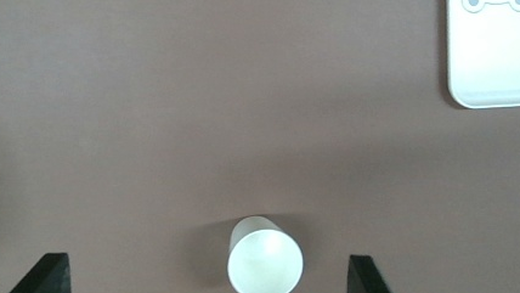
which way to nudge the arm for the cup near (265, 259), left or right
The cup near (265, 259)? right.
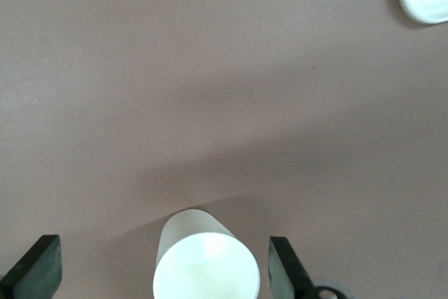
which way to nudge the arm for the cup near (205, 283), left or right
The cup near (205, 283)? right.
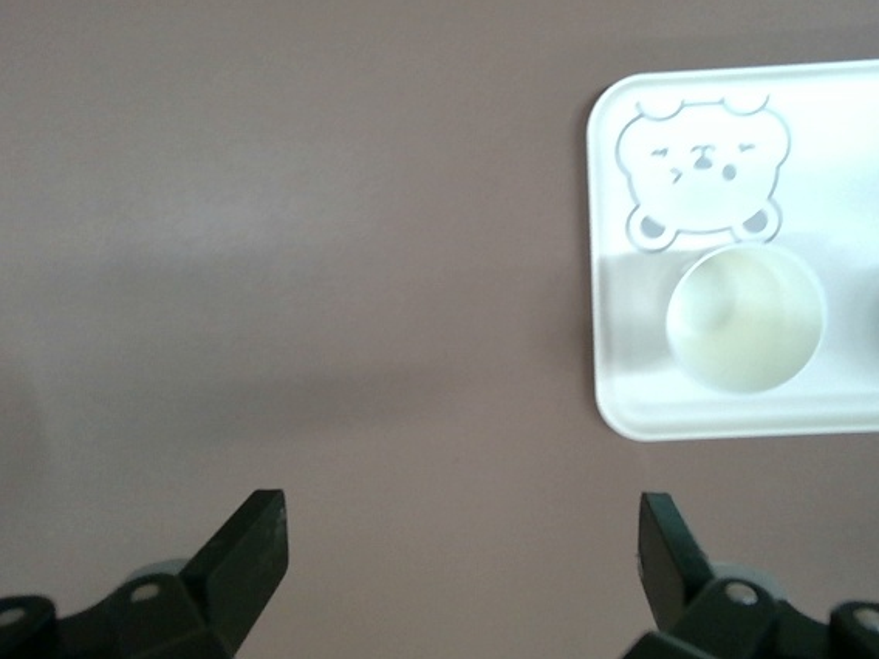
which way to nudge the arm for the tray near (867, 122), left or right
The tray near (867, 122)? right.
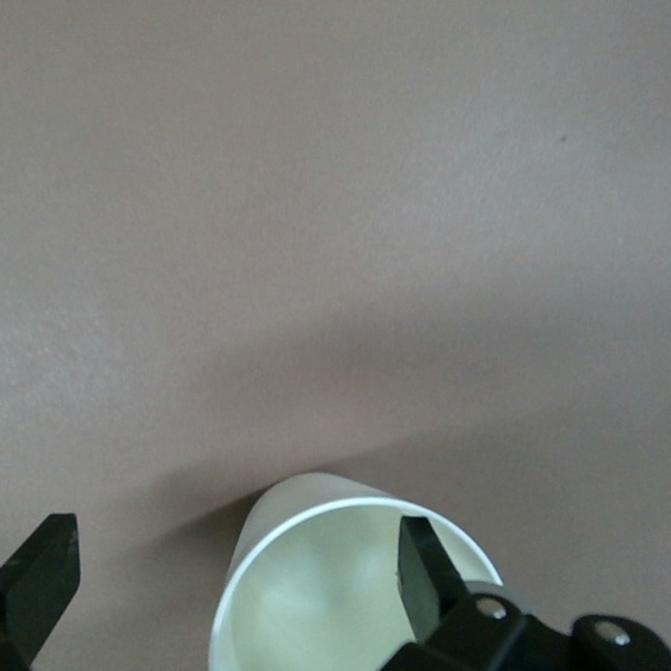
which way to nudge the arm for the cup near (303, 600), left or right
The cup near (303, 600)? right.
